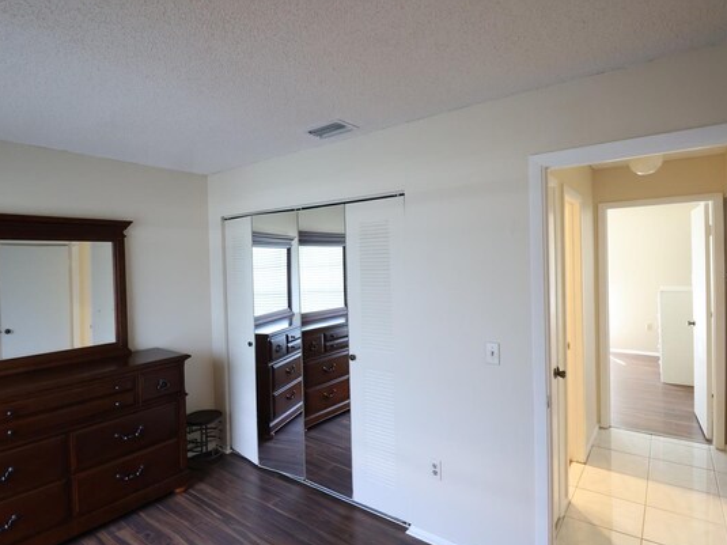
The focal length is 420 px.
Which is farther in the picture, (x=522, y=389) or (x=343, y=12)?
(x=522, y=389)

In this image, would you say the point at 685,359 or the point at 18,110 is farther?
the point at 685,359

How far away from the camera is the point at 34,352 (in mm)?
2572

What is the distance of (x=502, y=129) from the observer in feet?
7.02

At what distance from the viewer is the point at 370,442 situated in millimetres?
2670

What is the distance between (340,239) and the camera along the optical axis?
274 centimetres

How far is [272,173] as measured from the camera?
10.3ft

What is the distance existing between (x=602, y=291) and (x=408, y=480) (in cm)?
256

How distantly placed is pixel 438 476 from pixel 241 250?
2.19 metres

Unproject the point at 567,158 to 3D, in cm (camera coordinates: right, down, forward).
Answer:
(93, -52, 198)

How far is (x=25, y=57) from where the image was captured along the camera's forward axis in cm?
153

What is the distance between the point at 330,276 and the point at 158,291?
150cm

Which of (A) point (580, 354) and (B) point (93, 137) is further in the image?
(A) point (580, 354)

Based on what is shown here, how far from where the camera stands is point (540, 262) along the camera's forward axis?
203cm

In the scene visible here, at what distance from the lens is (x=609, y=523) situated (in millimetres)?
2610

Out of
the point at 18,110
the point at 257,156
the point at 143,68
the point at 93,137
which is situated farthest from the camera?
the point at 257,156

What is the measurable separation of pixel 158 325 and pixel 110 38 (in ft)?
7.70

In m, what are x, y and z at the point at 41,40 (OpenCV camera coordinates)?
(-1.14, -0.82, 1.42)

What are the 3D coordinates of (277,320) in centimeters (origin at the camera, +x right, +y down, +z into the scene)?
(-66, 36, 314)

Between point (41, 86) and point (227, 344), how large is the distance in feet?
7.59

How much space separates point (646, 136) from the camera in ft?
5.93

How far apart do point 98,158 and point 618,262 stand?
24.2 feet

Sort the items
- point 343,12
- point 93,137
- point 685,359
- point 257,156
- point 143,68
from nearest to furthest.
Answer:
point 343,12 → point 143,68 → point 93,137 → point 257,156 → point 685,359
